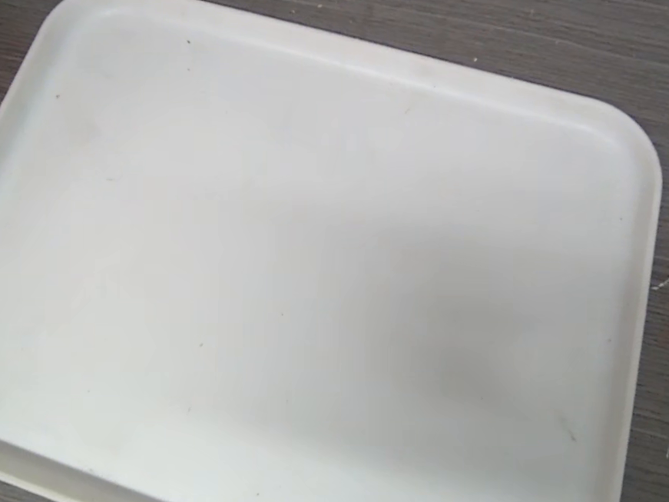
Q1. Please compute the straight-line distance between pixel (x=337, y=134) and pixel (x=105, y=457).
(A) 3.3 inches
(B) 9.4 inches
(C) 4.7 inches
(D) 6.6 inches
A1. (D) 6.6 inches

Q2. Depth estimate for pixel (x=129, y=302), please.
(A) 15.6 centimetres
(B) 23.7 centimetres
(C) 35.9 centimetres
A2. (B) 23.7 centimetres

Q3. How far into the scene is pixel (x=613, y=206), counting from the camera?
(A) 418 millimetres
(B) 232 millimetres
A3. (B) 232 millimetres

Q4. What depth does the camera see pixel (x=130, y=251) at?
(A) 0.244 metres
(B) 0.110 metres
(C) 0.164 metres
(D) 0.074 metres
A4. (A) 0.244 metres

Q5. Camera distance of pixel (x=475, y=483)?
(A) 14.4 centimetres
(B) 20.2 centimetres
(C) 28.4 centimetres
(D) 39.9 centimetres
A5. (B) 20.2 centimetres

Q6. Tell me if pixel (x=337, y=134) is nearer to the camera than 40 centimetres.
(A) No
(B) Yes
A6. (B) Yes

